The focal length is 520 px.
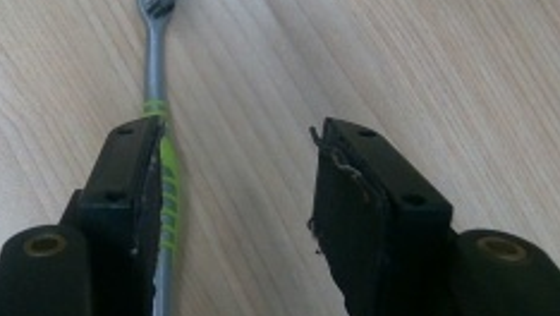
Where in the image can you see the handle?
[171,207]

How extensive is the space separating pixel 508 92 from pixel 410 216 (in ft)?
0.46

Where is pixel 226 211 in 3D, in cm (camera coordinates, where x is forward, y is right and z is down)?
(16.9, -1.8, 1.7)

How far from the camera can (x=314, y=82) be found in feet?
0.59

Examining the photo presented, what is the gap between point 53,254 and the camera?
0.217 feet

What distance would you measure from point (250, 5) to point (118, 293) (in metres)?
0.12

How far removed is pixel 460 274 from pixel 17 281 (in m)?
0.06

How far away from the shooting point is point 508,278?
0.07 m

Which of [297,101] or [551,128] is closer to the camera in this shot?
[297,101]

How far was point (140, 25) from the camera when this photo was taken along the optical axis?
165 mm

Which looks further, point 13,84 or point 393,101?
point 393,101

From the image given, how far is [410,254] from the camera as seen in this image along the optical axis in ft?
0.26

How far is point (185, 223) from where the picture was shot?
0.542ft

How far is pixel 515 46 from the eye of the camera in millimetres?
202

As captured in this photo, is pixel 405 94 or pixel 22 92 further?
pixel 405 94

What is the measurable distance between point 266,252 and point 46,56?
9.5 centimetres

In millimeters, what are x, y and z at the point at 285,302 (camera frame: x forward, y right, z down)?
(173, 1, 47)

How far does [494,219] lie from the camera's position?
19.5 centimetres
